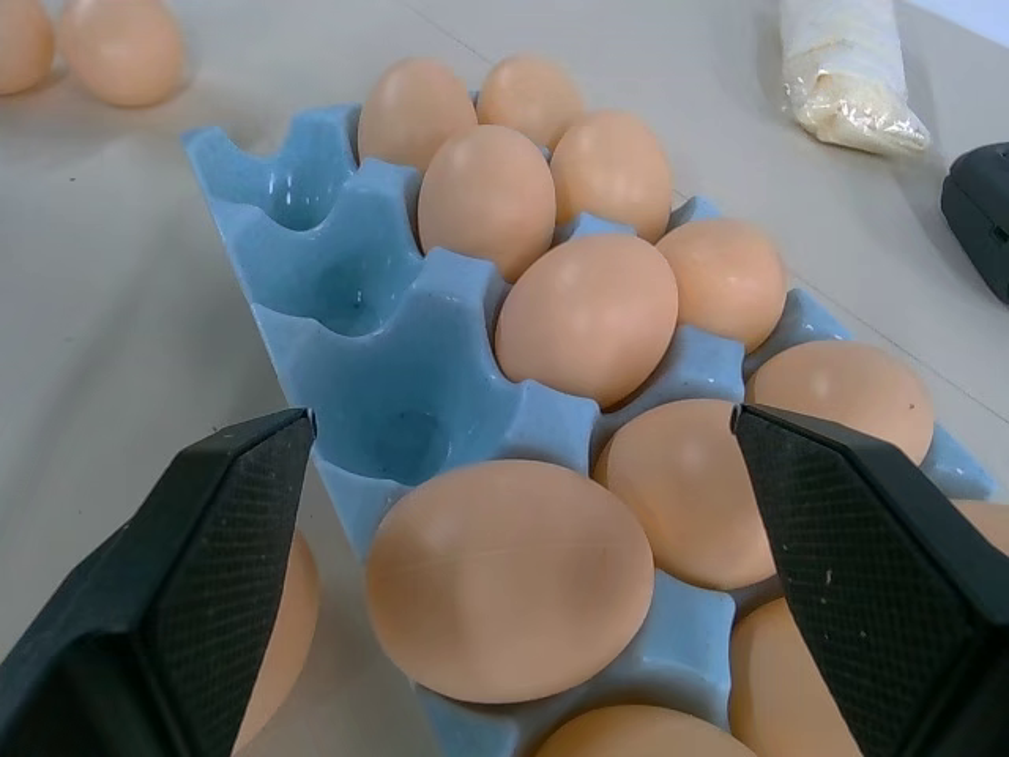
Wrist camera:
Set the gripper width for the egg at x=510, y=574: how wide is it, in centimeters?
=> About 4.8cm
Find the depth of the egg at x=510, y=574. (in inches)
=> About 3.8in
